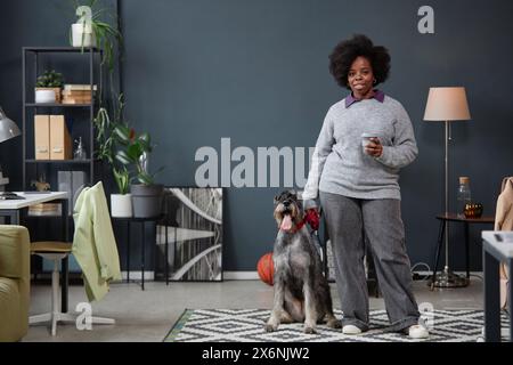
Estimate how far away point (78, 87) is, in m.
6.66
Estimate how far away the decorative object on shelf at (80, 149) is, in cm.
677.7
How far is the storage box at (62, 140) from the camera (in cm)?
667.2
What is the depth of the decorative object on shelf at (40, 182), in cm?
668.0
